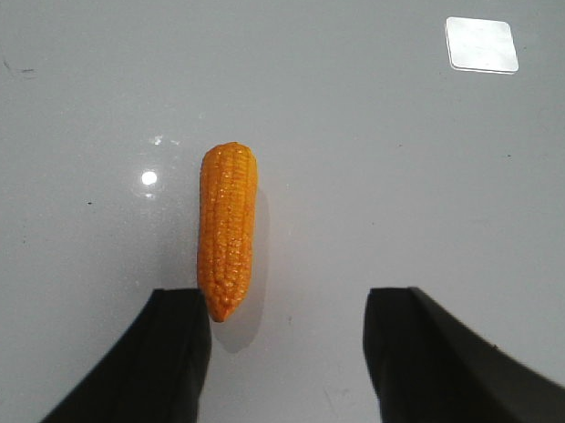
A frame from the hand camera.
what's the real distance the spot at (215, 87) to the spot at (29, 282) 9.1 in
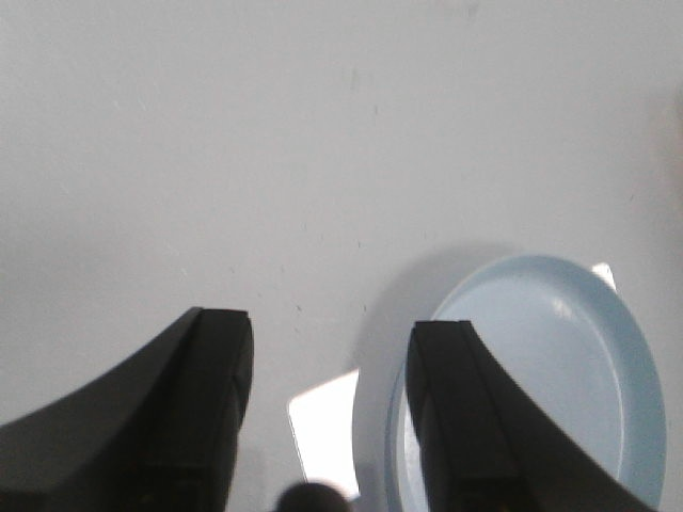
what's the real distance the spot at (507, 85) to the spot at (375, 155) 4.1 in
